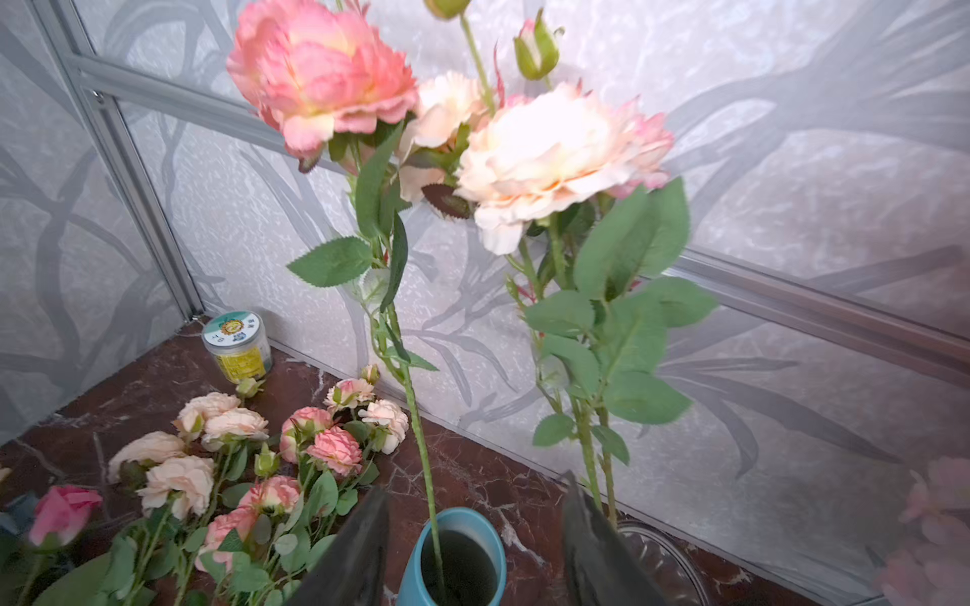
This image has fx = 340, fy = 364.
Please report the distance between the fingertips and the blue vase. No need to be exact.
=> approximately 247 mm
